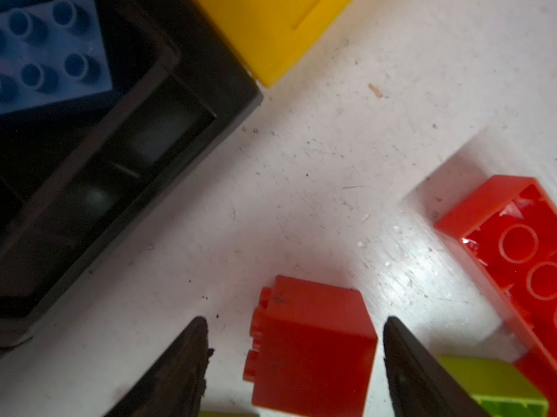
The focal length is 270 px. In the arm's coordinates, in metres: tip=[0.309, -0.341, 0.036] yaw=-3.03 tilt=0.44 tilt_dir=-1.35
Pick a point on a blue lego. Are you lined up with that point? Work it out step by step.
Blue lego: pixel (16, 60)
Going straight down, the gripper lands at: (292, 337)
Offset right in the image ≈ -0.098 m
Offset up in the image ≈ 0.093 m
Image right, in the arm's axes = (cos(yaw), sin(yaw)) = (cos(-3.03), sin(-3.03)) = (-0.994, -0.111)
Image up, in the arm's axes = (-sin(yaw), cos(yaw)) = (0.111, -0.994)
Move = offset right × image right + offset up × image up = -0.098 × (-0.994, -0.111) + 0.093 × (0.111, -0.994) = (0.108, -0.082) m
New position = tip + move = (0.309, -0.341) + (0.108, -0.082) = (0.417, -0.423) m
Length of the move = √(0.108² + (-0.082)²) = 0.136 m
Lined up (within 0.02 m)? 0.136 ≥ 0.02, so no
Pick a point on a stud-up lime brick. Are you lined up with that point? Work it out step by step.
Stud-up lime brick: pixel (493, 381)
Going straight down, the gripper lands at: (292, 337)
Offset right in the image ≈ 0.078 m
Offset up in the image ≈ -0.022 m
Image right, in the arm's axes = (cos(yaw), sin(yaw)) = (cos(-3.03), sin(-3.03)) = (-0.994, -0.111)
Image up, in the arm's axes = (-sin(yaw), cos(yaw)) = (0.111, -0.994)
Move = offset right × image right + offset up × image up = 0.078 × (-0.994, -0.111) + (-0.022) × (0.111, -0.994) = (-0.080, 0.013) m
New position = tip + move = (0.309, -0.341) + (-0.080, 0.013) = (0.229, -0.328) m
Length of the move = √((-0.080)² + 0.013²) = 0.081 m
Lined up (within 0.02 m)? 0.081 ≥ 0.02, so no
